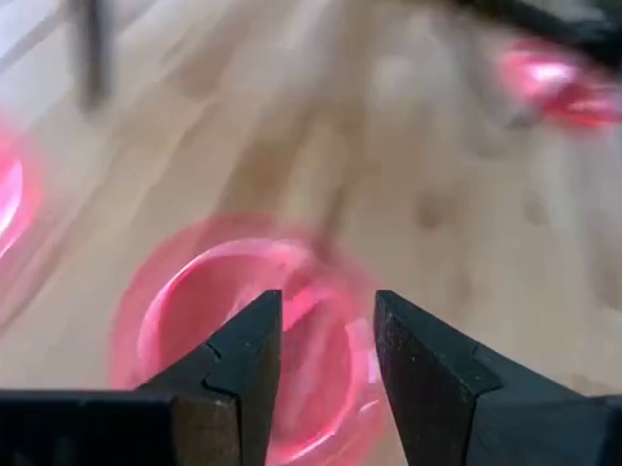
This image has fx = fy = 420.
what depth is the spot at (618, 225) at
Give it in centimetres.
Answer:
41.8 centimetres
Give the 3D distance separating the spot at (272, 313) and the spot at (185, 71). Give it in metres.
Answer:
0.324 metres
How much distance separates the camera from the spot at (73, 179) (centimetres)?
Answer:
26.6 centimetres
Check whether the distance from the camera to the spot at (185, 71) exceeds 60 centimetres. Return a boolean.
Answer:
false
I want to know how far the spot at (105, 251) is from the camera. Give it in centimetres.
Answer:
24.7 centimetres
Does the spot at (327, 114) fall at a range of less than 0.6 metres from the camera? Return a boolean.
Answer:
true
